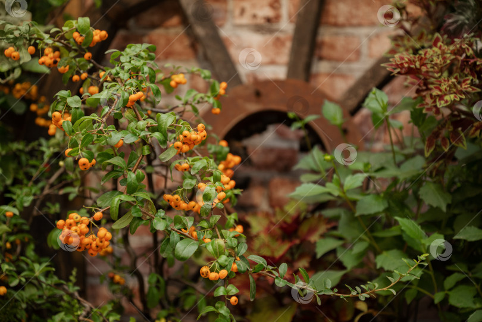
What's the actual width across the green leaf at (435, 195)? Answer: Around 0.04 metres, I'd say.
checking depth order, the green leaf at (435, 195) or the red brick at (262, 46) nearer the camera? Answer: The closer one is the green leaf.
Not the pixel distance, the real one: how far is the green leaf at (435, 195) from the red brick at (262, 46)? Answer: They're about 0.55 metres apart.
